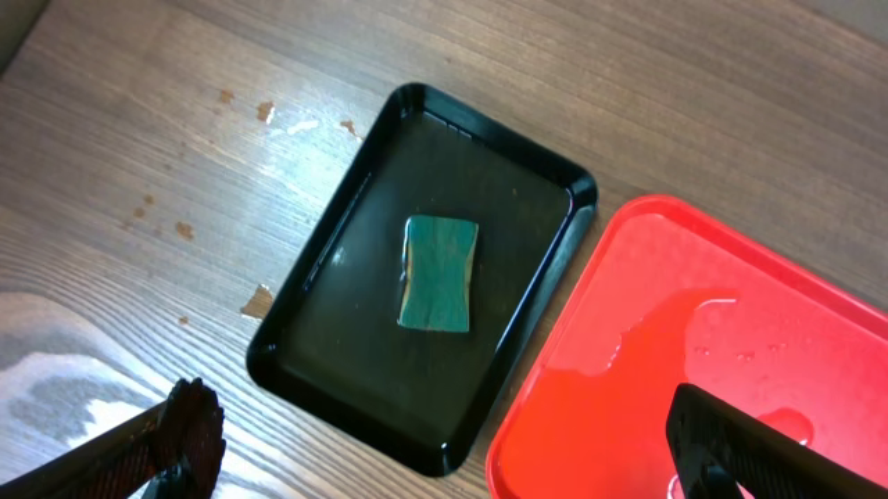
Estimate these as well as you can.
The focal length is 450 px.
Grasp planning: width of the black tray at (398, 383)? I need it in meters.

0.200 m.

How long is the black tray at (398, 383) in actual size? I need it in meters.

0.283 m.

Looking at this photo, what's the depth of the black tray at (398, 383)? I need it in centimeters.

38.0 cm.

